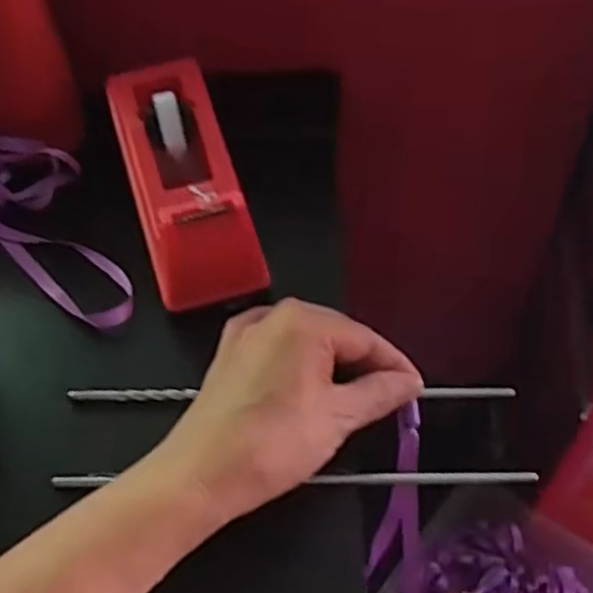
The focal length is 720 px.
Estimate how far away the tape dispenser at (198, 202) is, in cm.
41.6
